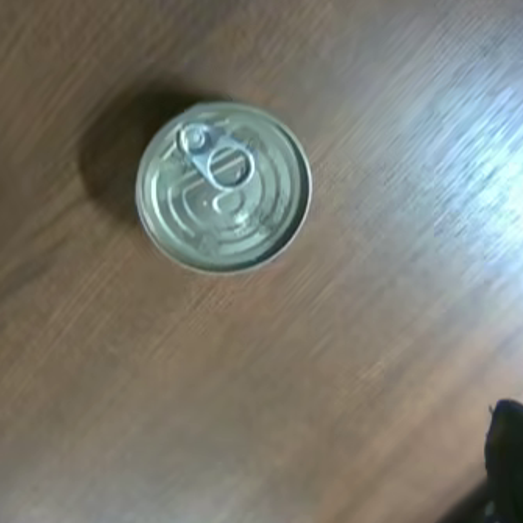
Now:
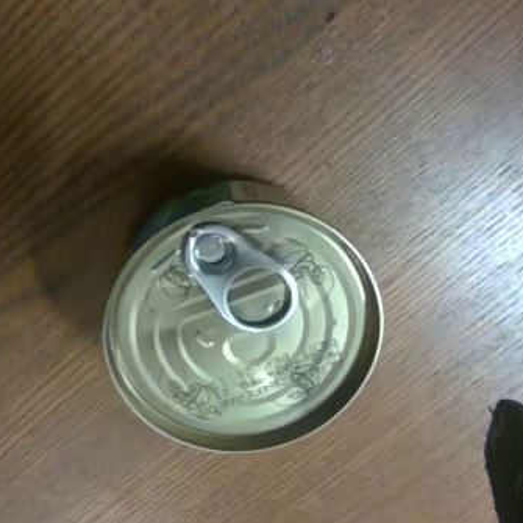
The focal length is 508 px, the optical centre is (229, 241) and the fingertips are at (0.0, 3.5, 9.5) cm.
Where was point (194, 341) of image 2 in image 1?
[193, 202]
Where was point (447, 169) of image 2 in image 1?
[347, 72]
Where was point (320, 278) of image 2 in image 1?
[266, 149]
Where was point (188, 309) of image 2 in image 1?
[187, 181]
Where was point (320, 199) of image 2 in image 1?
[266, 106]
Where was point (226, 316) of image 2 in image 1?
[211, 181]
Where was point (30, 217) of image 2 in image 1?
[77, 145]
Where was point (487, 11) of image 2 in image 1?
out of view
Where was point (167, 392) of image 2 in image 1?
[181, 238]
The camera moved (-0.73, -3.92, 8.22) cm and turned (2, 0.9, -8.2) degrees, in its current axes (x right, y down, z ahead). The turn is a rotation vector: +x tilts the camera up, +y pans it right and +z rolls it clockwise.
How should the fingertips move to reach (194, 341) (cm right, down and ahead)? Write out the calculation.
Same point in image 1: (193, 202)
Lens distortion: small
Without the rotation = (193, 202) rotated by (-2, -0.9, 8.2) degrees = (190, 214)
Parallax in y = 214 - 341 = -127 px
Pixels from centre = 214 - 241 = -27 px
Depth = (focal length · move down - pixels from centre · move ahead) / parallax = (508 · (-3.92) - (-27) · 8.22) / (-127) = (-1991.36 - (-221.94)) / (-127) = -1769.42 / (-127) = 13.9 cm
Right of the camera = (x - centre x) · depth / focal length = (194 - 229) · 13.9 / 508 = -1.0 cm
Down from the camera = (y - centre y) · depth / focal length = (341 - 241) · 13.9 / 508 = 2.7 cm
From the fingertips = (right, down, depth) - fingertips = (-1.0, 2.7, 13.9) - (0.0, 3.5, 9.5) = (-1.0, -0.8, 4.4) cm
Would closing now pinch that exact spot? no
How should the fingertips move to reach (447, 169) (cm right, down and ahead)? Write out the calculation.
Same point in image 1: (347, 72)
Lens distortion: small
Without the rotation = (347, 72) rotated by (-2, -0.9, 8.2) degrees = (359, 110)
Parallax in x = 359 - 447 = -88 px
Pixels from centre = 359 - 229 = 130 px
Depth = (focal length · move right - pixels from centre · move ahead) / parallax = (508 · (-0.73) - 130 · 8.22) / (-88) = (-370.84 - 1068.6) / (-88) = -1439.44 / (-88) = 16.4 cm
Right of the camera = (x - centre x) · depth / focal length = (447 - 229) · 16.4 / 508 = 7.0 cm
Down from the camera = (y - centre y) · depth / focal length = (169 - 241) · 16.4 / 508 = -2.3 cm
From the fingertips = (right, down, depth) - fingertips = (7.0, -2.3, 16.4) - (0.0, 3.5, 9.5) = (7.0, -5.8, 6.9) cm
Would closing now pinch that exact spot? no
